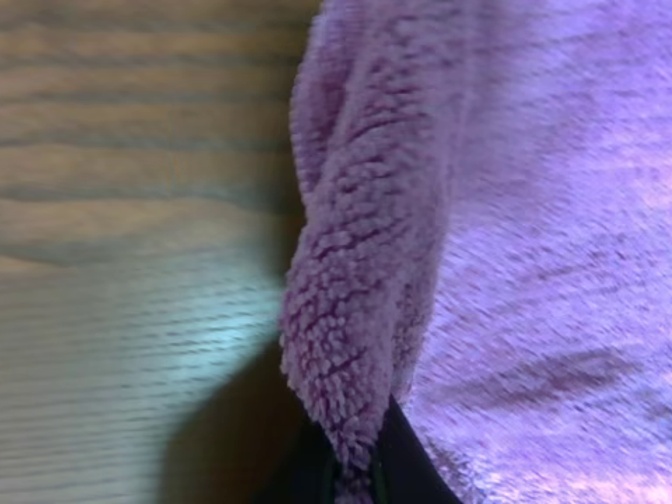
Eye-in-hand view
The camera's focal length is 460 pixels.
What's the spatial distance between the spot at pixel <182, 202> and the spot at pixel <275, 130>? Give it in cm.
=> Straight line: 3.6 centimetres.
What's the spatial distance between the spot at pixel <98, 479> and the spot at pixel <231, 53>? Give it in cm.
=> Straight line: 14.8 centimetres.
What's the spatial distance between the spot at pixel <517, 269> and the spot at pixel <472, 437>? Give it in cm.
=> Straight line: 5.8 centimetres.
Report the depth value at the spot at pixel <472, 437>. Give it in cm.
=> Around 14.8 centimetres.
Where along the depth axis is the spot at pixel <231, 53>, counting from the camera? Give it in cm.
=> Depth: 13.3 centimetres.
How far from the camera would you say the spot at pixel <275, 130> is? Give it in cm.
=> I'd say 13.7 centimetres.
